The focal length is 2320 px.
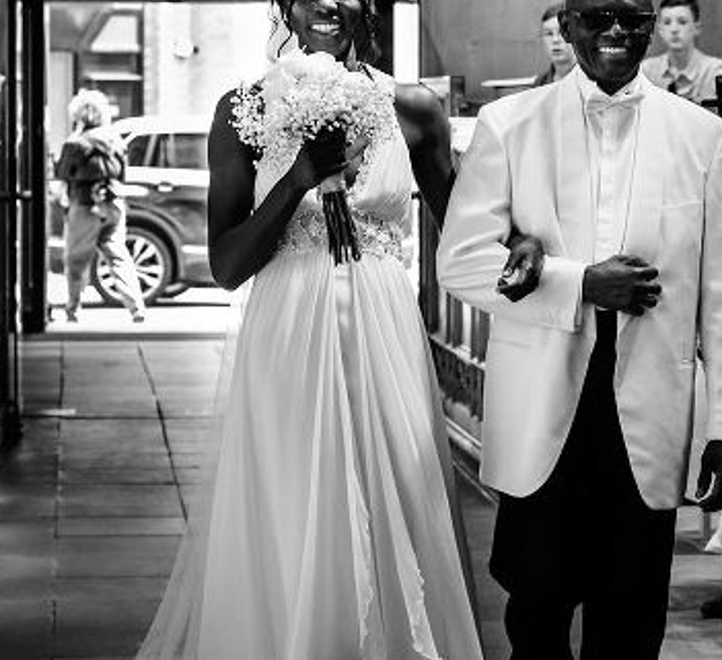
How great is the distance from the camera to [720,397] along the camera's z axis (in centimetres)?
421

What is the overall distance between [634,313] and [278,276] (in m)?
0.72

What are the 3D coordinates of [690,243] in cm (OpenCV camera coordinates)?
(60, -16, 425)

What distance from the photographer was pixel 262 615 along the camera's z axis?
4.37 metres

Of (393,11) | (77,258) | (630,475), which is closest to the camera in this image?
(630,475)

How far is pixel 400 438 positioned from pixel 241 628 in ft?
1.52

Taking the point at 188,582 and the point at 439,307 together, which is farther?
the point at 439,307

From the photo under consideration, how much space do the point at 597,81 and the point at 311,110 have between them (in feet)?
1.74

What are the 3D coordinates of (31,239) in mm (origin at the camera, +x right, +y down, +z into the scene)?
(-1996, -548, 13985)

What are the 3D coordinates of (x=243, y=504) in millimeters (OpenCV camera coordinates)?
(-224, 334, 4431)

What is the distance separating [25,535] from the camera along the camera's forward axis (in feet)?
26.2

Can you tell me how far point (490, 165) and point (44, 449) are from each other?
588 cm

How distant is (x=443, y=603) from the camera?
4.38 m

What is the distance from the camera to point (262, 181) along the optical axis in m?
4.48

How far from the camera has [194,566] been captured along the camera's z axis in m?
5.11

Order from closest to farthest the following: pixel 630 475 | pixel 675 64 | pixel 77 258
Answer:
1. pixel 630 475
2. pixel 675 64
3. pixel 77 258

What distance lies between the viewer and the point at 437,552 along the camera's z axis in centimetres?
438

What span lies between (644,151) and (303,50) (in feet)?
2.27

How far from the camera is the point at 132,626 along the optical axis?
6.61m

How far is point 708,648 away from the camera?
6425 mm

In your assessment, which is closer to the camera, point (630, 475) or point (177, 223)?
point (630, 475)

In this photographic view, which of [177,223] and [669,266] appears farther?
[177,223]

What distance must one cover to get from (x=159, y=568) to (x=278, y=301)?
3090 millimetres
